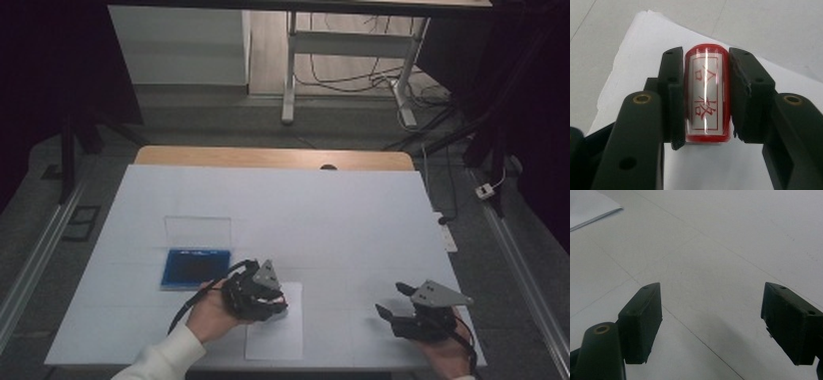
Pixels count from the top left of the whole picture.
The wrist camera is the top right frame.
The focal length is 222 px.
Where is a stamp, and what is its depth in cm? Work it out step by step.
Location: (707, 92)
Endpoints: (707, 44), (707, 142)
Apparent size = 142 - 44 = 98 px
Physical size ≈ 4.7 cm
Depth = focal length × physical size / apparent size = 222 × 4.7 / 98 = 10.6 cm
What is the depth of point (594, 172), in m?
0.066
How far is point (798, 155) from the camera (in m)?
0.061
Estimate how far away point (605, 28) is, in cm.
16.2
